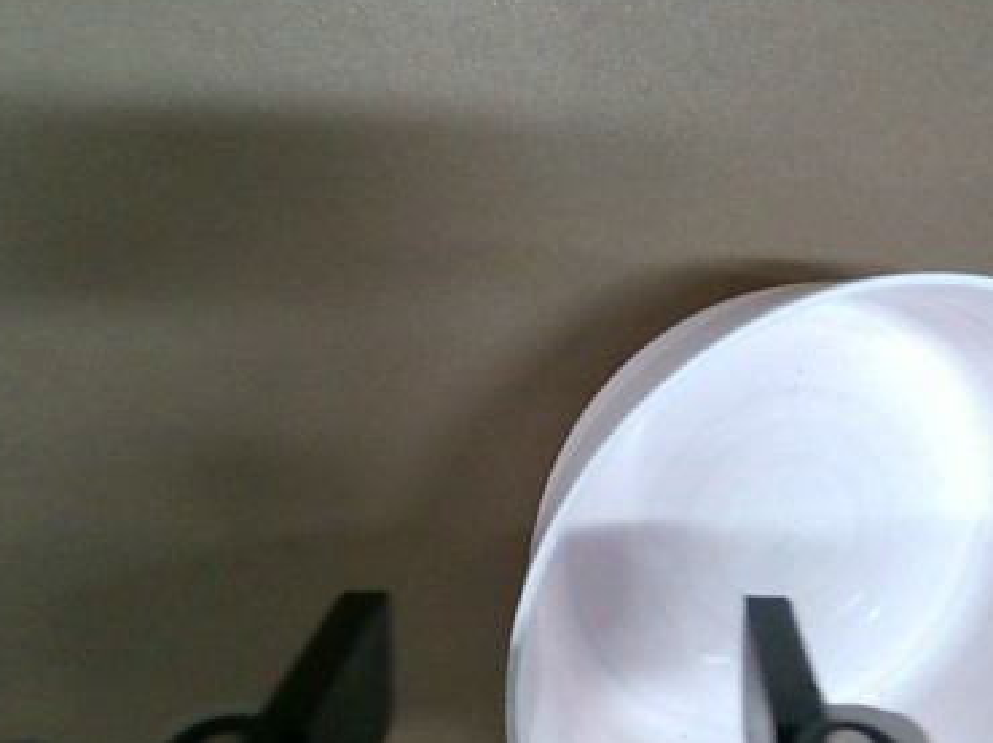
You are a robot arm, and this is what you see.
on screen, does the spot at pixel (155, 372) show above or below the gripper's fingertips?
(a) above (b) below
a
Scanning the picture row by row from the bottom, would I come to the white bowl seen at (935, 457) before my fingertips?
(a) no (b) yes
a
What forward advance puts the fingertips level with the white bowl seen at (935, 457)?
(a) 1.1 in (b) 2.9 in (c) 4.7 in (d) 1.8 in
d
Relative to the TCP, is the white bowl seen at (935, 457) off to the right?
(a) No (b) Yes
b
